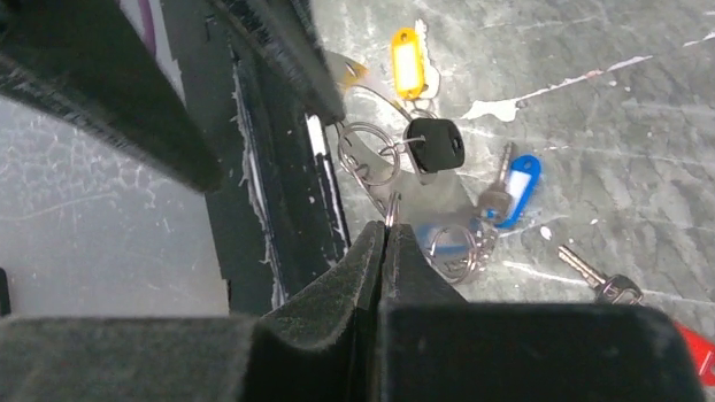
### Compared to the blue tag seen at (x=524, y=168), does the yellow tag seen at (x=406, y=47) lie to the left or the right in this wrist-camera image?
Left.

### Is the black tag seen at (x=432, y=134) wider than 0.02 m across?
Yes.

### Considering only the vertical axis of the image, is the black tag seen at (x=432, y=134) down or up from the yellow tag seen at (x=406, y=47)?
Down.

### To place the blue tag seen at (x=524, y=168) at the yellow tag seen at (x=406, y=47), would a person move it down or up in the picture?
Up.

